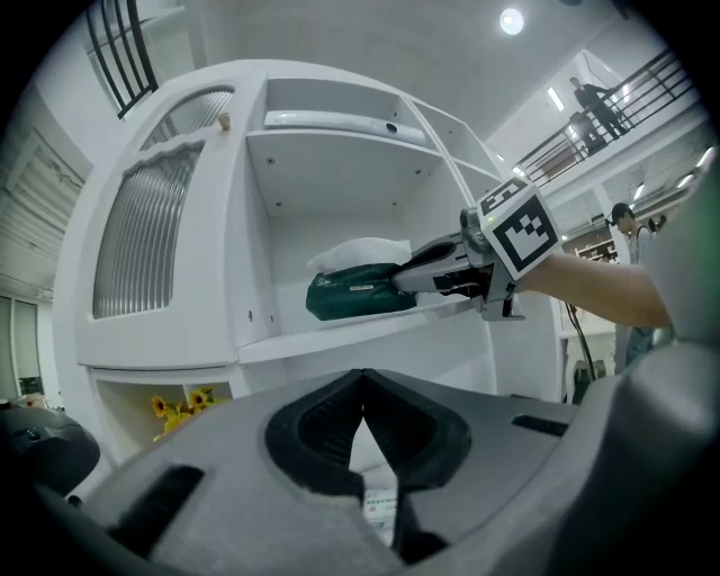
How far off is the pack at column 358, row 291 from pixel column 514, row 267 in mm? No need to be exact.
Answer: 182 millimeters
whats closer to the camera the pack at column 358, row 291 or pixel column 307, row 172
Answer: the pack at column 358, row 291
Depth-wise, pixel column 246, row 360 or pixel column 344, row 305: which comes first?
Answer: pixel column 246, row 360
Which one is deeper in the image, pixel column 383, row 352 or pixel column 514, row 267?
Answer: pixel column 383, row 352
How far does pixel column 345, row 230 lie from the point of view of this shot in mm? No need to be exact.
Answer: 460 millimeters
